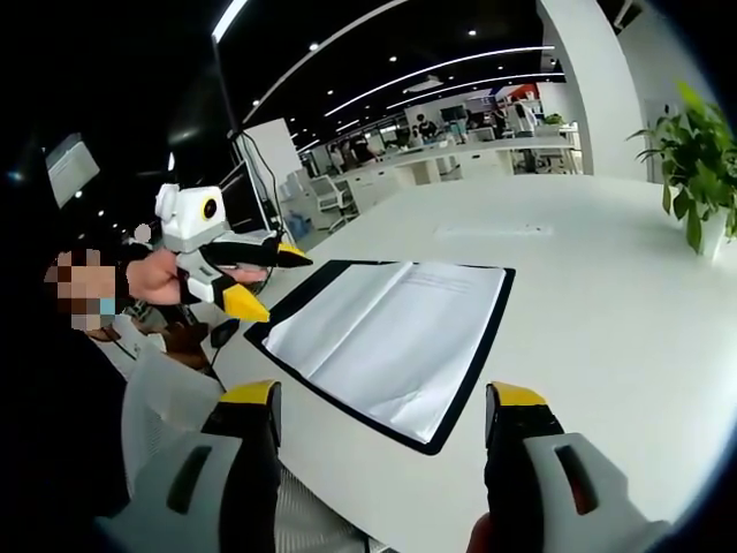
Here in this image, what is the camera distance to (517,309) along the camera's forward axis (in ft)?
0.966

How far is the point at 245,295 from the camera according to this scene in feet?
0.639

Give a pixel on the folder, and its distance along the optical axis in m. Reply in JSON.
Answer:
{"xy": [392, 323], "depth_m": 0.351}

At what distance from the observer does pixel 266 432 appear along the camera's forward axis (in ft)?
0.197

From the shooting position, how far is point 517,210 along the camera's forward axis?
1.836ft

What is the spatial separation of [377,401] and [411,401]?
40 mm

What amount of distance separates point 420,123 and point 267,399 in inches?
242.11

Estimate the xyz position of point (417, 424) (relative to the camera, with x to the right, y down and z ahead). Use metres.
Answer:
(0.038, 0.139, 0.206)

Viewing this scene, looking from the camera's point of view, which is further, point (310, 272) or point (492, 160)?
point (492, 160)

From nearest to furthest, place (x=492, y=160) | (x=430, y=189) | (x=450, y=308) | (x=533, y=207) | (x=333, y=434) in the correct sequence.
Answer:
1. (x=333, y=434)
2. (x=450, y=308)
3. (x=533, y=207)
4. (x=430, y=189)
5. (x=492, y=160)

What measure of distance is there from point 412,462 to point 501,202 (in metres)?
0.705

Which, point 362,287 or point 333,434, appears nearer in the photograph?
point 333,434

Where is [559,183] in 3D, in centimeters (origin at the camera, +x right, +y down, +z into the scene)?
(65.1, -35.3, 64.7)

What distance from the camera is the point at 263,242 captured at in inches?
10.81

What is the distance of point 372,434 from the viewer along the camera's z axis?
0.219 meters

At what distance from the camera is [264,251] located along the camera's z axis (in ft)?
0.877

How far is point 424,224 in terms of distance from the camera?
26.72 inches

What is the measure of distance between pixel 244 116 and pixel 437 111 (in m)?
4.236
